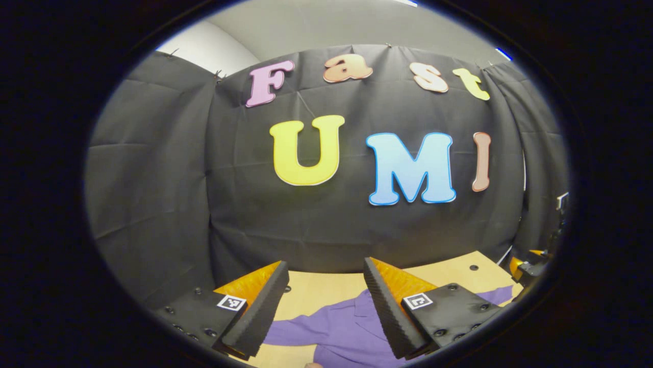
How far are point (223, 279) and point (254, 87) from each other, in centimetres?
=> Approximately 160.1 centimetres.
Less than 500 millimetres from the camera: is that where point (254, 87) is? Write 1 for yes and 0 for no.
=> 0
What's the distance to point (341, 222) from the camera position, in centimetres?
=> I'd estimate 69.8 centimetres.
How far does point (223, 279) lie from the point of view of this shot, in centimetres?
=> 85.8 centimetres.
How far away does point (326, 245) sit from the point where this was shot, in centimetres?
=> It's roughly 70.6 centimetres from the lens.
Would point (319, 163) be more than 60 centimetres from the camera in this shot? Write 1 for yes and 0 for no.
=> 1
